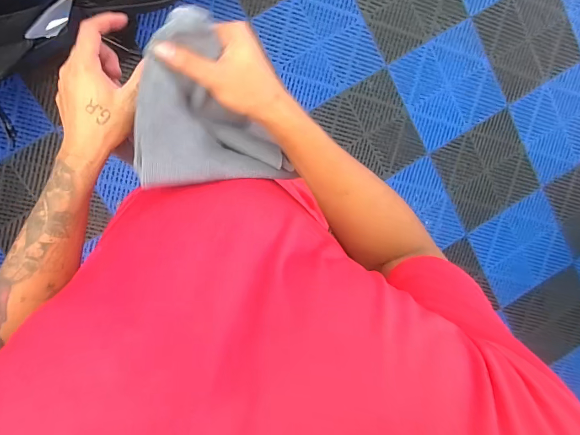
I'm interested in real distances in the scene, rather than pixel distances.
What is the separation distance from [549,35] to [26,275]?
1915mm

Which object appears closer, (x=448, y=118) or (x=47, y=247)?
(x=47, y=247)

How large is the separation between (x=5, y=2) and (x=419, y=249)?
92.1cm

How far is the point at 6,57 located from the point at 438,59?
1465mm

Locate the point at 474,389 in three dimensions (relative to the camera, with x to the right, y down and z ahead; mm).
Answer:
(96, 90, 208)

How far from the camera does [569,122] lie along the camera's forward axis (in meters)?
1.60

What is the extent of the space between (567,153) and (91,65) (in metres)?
1.88

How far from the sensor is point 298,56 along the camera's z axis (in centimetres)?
132.9

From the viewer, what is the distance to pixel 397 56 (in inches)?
56.22

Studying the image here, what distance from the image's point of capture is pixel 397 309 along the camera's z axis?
0.773ft

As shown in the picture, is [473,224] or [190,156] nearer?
[190,156]

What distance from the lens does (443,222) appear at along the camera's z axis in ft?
5.24

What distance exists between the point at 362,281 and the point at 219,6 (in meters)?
1.32

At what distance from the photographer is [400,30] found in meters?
1.40

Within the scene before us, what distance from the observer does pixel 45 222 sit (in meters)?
0.32

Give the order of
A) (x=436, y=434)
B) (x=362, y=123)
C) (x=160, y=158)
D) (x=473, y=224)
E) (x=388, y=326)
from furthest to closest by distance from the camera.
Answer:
1. (x=473, y=224)
2. (x=362, y=123)
3. (x=160, y=158)
4. (x=388, y=326)
5. (x=436, y=434)

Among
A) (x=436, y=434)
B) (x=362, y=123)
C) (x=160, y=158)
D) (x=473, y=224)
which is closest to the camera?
(x=436, y=434)

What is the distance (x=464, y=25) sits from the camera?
1446 millimetres

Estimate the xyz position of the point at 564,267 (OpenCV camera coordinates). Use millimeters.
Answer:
(1172, 209, 1708)

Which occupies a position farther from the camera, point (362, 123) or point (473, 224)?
point (473, 224)

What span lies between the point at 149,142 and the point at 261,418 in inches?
8.97

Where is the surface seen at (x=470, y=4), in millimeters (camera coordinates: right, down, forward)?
(702, -840, 1441)

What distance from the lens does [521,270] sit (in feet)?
5.51
